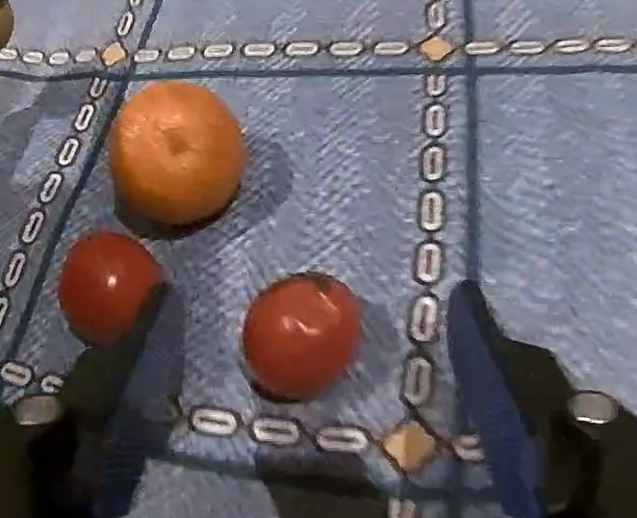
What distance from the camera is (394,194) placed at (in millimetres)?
166

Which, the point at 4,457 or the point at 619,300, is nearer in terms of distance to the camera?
the point at 4,457

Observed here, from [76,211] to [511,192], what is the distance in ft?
0.446

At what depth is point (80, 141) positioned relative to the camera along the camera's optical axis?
7.88 inches

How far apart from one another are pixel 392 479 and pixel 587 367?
0.173 ft

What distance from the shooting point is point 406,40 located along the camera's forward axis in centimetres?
19.4

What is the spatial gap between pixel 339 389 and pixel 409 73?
106 mm

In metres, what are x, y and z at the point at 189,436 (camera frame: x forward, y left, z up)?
(0.141, 0.032, -0.045)

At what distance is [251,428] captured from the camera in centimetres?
14.0

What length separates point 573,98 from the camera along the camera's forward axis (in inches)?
6.68

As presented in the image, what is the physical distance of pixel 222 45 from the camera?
209mm

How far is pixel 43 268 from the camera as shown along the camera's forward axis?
17.4 centimetres

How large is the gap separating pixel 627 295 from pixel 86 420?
0.127 m

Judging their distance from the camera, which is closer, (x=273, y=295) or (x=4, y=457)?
(x=4, y=457)

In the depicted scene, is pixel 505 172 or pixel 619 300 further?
pixel 505 172

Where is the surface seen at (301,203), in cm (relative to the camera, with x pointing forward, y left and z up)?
(17.1, 0.5, 1.6)

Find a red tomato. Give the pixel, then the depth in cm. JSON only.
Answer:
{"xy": [300, 335], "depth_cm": 12.9}

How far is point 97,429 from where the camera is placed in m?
0.081
